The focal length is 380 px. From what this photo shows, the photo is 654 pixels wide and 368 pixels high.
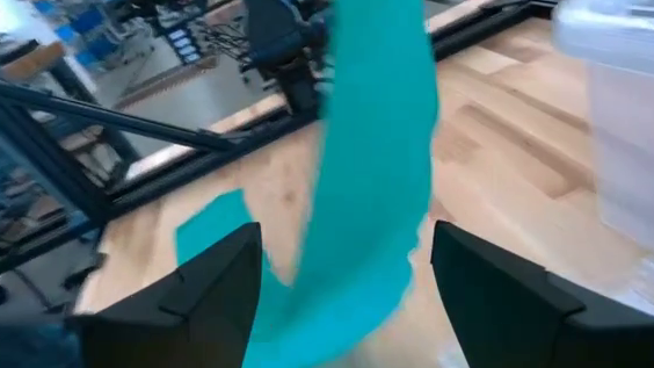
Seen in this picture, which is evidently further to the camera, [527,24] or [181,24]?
[181,24]

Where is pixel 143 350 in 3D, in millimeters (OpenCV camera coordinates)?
(-22, 20, 44)

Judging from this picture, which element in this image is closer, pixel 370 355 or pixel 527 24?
pixel 370 355

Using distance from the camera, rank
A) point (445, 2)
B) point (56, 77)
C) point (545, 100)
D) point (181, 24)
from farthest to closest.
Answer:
point (445, 2) → point (181, 24) → point (56, 77) → point (545, 100)

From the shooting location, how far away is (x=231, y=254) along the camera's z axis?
0.261 ft

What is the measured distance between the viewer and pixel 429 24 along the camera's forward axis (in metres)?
0.674

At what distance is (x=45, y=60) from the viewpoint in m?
1.352

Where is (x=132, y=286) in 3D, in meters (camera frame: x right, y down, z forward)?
(-0.225, 0.118, 0.425)

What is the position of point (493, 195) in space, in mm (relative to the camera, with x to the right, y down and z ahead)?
(146, 10, 333)

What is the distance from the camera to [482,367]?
0.271ft

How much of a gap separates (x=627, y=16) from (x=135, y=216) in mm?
588

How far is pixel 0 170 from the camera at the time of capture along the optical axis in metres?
1.588

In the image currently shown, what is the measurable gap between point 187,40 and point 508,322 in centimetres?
210.8

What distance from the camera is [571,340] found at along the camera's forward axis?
0.190ft

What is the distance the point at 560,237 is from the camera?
0.914 feet

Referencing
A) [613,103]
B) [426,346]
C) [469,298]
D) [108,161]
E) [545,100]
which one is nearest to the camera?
[469,298]

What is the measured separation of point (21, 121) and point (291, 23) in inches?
14.68

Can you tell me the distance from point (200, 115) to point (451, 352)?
10.374 feet

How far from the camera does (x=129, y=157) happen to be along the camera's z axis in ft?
5.765

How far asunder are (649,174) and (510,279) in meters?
0.218

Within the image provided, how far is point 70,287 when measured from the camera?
474mm
